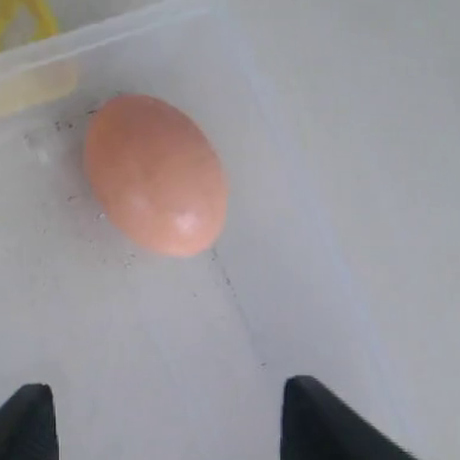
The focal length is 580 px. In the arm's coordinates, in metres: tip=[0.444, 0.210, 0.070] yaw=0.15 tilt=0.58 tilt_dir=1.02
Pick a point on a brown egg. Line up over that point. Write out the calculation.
Brown egg: at (155, 174)
Spot straight below the gripper: (59, 373)
Gap right in the picture ≈ 0.017 m
Gap up in the picture ≈ 0.063 m
Picture right, in the arm's axes = (cos(yaw), sin(yaw)) = (cos(0.15), sin(0.15)) = (0.989, 0.149)
Picture up, in the arm's axes = (-sin(yaw), cos(yaw)) = (-0.149, 0.989)
Move = gap right * picture right + gap up * picture up = 0.017 * (0.989, 0.149) + 0.063 * (-0.149, 0.989) = (0.007, 0.065) m
Goal = tip + move = (0.444, 0.210) + (0.007, 0.065) = (0.451, 0.275) m
Distance to move = sqrt(0.007^2 + 0.065^2) = 0.065 m
Already lined up (within 0.02 m)? 0.065 >= 0.02, so no
